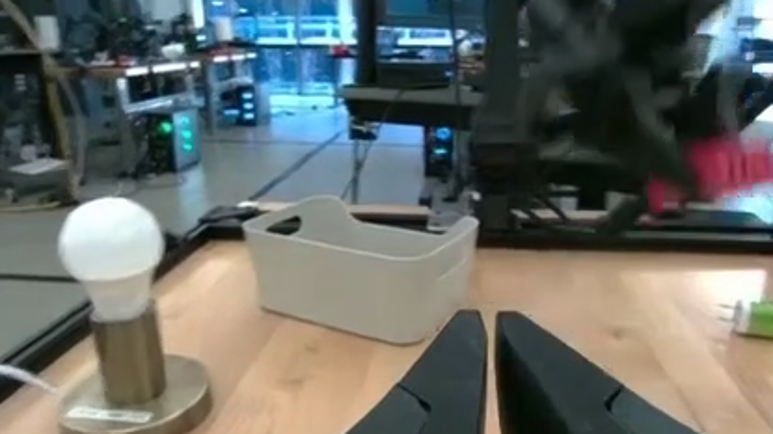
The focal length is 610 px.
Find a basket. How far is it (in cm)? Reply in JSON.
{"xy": [369, 278], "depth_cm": 50.1}
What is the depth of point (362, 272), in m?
0.503
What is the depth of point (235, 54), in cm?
488.6
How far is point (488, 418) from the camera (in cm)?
42.6
